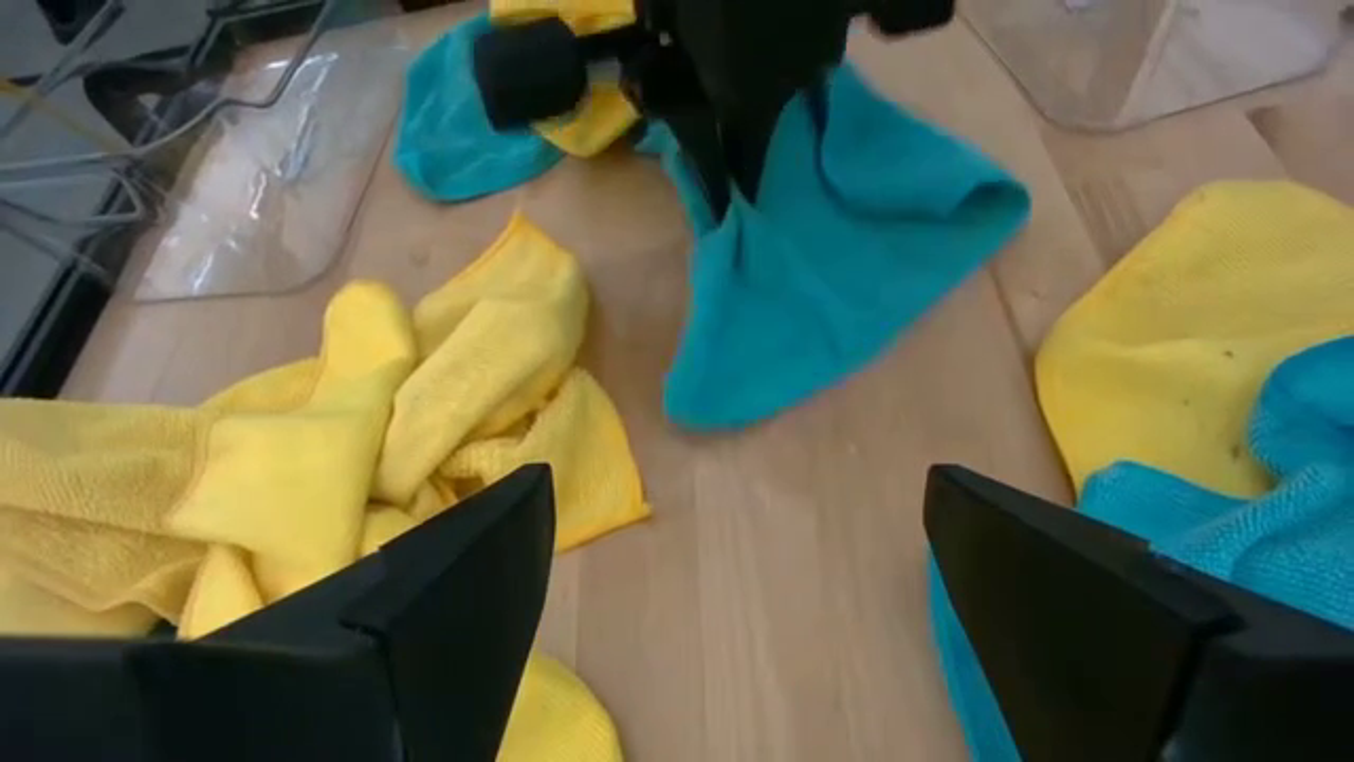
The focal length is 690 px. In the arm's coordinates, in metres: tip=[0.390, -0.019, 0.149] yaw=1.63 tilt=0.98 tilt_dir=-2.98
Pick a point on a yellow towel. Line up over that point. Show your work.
Yellow towel: pixel (180, 511)
Going straight down, the gripper lands at: (783, 700)
Offset right in the picture ≈ -0.215 m
Offset up in the picture ≈ 0.062 m
Picture right, in the arm's axes = (cos(yaw), sin(yaw)) = (cos(1.63), sin(1.63)) = (-0.059, 0.998)
Picture up, in the arm's axes = (-sin(yaw), cos(yaw)) = (-0.998, -0.059)
Move = offset right × picture right + offset up × picture up = -0.215 × (-0.059, 0.998) + 0.062 × (-0.998, -0.059) = (-0.049, -0.218) m
New position = tip + move = (0.390, -0.019) + (-0.049, -0.218) = (0.341, -0.237) m
Distance to move = √((-0.049)² + (-0.218)²) = 0.223 m
Already lined up (within 0.02 m)? 0.223 ≥ 0.02, so no
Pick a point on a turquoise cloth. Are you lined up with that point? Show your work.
Turquoise cloth: pixel (1272, 542)
Going straight down, the gripper lands at: (783, 700)
Offset right in the picture ≈ 0.140 m
Offset up in the picture ≈ 0.025 m
Picture right, in the arm's axes = (cos(yaw), sin(yaw)) = (cos(1.63), sin(1.63)) = (-0.059, 0.998)
Picture up, in the arm's axes = (-sin(yaw), cos(yaw)) = (-0.998, -0.059)
Move = offset right × picture right + offset up × picture up = 0.140 × (-0.059, 0.998) + 0.025 × (-0.998, -0.059) = (-0.033, 0.138) m
New position = tip + move = (0.390, -0.019) + (-0.033, 0.138) = (0.357, 0.119) m
Distance to move = √((-0.033)² + 0.138²) = 0.142 m
Lined up (within 0.02 m)? 0.142 ≥ 0.02, so no
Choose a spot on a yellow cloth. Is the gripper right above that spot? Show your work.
Yellow cloth: pixel (1230, 293)
Going straight down, the gripper lands at: (783, 700)
Offset right in the picture ≈ 0.196 m
Offset up in the picture ≈ 0.143 m
Picture right, in the arm's axes = (cos(yaw), sin(yaw)) = (cos(1.63), sin(1.63)) = (-0.059, 0.998)
Picture up, in the arm's axes = (-sin(yaw), cos(yaw)) = (-0.998, -0.059)
Move = offset right × picture right + offset up × picture up = 0.196 × (-0.059, 0.998) + 0.143 × (-0.998, -0.059) = (-0.154, 0.187) m
New position = tip + move = (0.390, -0.019) + (-0.154, 0.187) = (0.236, 0.168) m
Distance to move = √((-0.154)² + 0.187²) = 0.242 m
Lined up (within 0.02 m)? 0.242 ≥ 0.02, so no
